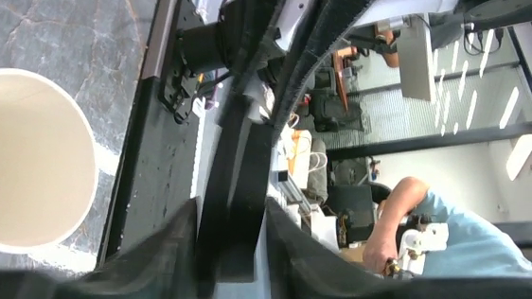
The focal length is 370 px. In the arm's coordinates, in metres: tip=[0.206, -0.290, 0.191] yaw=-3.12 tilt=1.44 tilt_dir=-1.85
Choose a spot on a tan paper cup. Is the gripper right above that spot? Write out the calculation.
Tan paper cup: pixel (13, 174)
Spot straight below the gripper: (40, 225)
Offset right in the picture ≈ 0.008 m, after correcting for the viewing angle (in raw pixels, the point is left of the landing spot)
Offset up in the picture ≈ 0.037 m
Picture right, in the arm's axes = (cos(yaw), sin(yaw)) = (cos(-3.12), sin(-3.12)) = (-1.000, -0.022)
Picture up, in the arm's axes = (-sin(yaw), cos(yaw)) = (0.022, -1.000)
Move = offset right × picture right + offset up × picture up = 0.008 × (-1.000, -0.022) + 0.037 × (0.022, -1.000) = (-0.007, -0.037) m
New position = tip + move = (0.206, -0.290) + (-0.007, -0.037) = (0.199, -0.327) m
Length of the move = √((-0.007)² + (-0.037)²) = 0.038 m
Lined up (within 0.02 m)? 0.038 ≥ 0.02, so no
